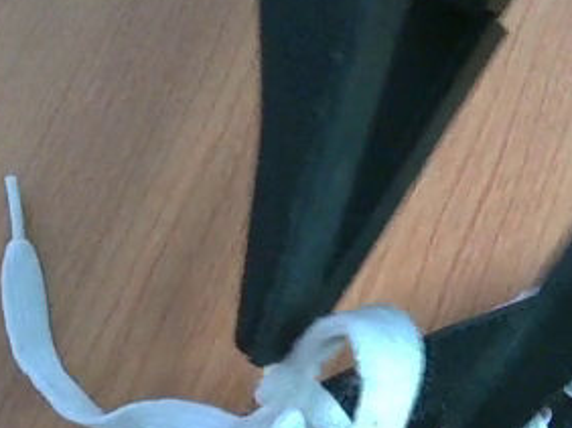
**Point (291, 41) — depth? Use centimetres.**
8.8 centimetres, roughly.

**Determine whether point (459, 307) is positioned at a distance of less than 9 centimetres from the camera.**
No.

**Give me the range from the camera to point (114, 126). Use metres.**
Close to 0.229 metres.

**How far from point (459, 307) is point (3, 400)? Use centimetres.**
Roughly 12.0 centimetres in a straight line.

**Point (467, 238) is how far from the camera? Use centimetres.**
Roughly 21.7 centimetres from the viewpoint.

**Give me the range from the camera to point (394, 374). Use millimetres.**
Roughly 90 millimetres.

